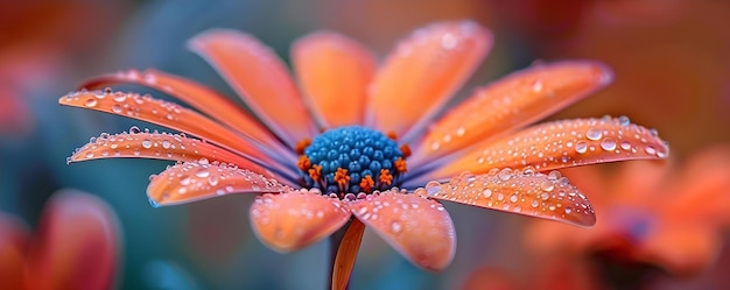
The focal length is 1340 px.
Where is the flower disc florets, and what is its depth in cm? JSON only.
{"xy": [351, 161], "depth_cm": 14.0}
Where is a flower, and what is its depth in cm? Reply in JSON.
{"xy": [367, 138], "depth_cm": 14.4}
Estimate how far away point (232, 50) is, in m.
0.157
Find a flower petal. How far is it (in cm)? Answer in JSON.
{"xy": [561, 147], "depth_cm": 12.8}
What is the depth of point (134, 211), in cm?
17.2
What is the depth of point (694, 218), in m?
0.160
